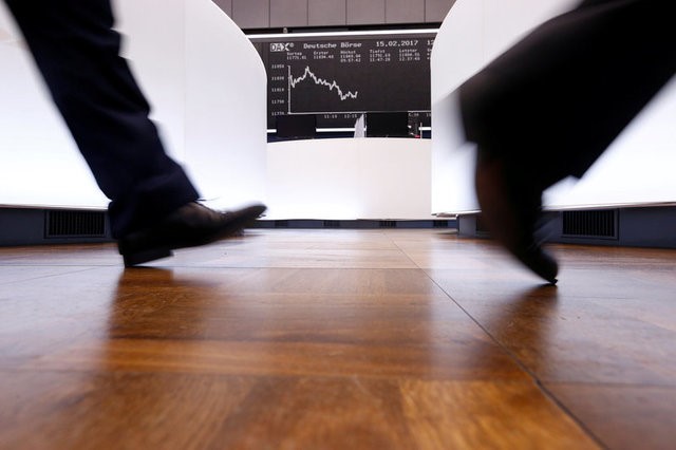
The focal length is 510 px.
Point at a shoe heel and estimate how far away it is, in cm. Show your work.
Position in the image: (146, 256)
Edge pixels: (125, 261), (171, 251)
Size in pixels = √((171 − 125)² + (261 − 251)²) = 47 px
Real size ≈ 8.8 cm
Distance from the camera = focal length × real size ÷ size in pixels = 510 × 8.8 ÷ 47 = 95.5 cm
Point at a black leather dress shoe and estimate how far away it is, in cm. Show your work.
Position in the image: (184, 231)
Edge pixels: (119, 251), (265, 207)
Size in pixels = √((265 − 119)² + (251 − 207)²) = 152 px
Real size ≈ 27.0 cm
Distance from the camera = focal length × real size ÷ size in pixels = 510 × 27.0 ÷ 152 = 90.6 cm
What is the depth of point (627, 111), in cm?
67.7
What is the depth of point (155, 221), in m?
0.876
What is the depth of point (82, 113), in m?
0.814
